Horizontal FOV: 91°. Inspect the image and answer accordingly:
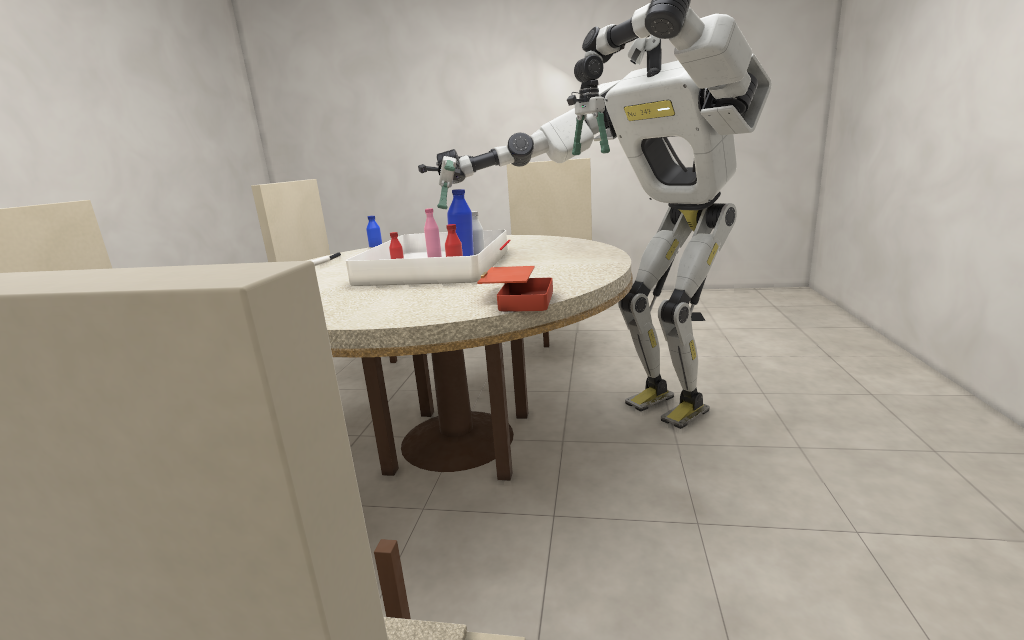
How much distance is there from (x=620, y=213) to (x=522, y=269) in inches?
106.57

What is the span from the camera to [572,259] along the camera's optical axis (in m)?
1.857

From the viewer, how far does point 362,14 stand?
3807 millimetres

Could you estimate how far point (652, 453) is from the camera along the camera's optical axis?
76.46 inches

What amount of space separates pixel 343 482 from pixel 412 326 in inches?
39.27

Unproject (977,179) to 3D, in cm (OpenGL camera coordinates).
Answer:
(198.5, 59.9, -214.3)

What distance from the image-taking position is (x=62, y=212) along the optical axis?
6.432 feet

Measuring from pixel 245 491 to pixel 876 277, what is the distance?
3.550 metres

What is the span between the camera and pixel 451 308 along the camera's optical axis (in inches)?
53.45

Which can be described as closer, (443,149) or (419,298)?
(419,298)

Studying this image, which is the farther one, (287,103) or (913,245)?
(287,103)

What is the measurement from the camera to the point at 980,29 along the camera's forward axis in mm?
2113

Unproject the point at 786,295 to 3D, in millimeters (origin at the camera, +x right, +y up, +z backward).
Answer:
(2039, 182, -3732)

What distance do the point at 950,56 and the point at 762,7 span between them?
1.451 metres

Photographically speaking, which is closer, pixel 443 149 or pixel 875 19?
pixel 875 19

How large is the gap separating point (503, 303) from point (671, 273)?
3075mm

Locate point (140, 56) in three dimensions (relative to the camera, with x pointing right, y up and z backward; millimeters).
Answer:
(-2323, 1648, -3142)

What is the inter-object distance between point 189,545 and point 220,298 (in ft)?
0.414

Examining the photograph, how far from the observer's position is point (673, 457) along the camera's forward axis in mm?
1908

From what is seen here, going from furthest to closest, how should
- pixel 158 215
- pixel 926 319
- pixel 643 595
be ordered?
1. pixel 158 215
2. pixel 926 319
3. pixel 643 595

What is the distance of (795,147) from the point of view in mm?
3619

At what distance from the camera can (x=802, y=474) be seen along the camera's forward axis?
5.770 feet

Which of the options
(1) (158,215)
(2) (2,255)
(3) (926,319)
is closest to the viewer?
(2) (2,255)
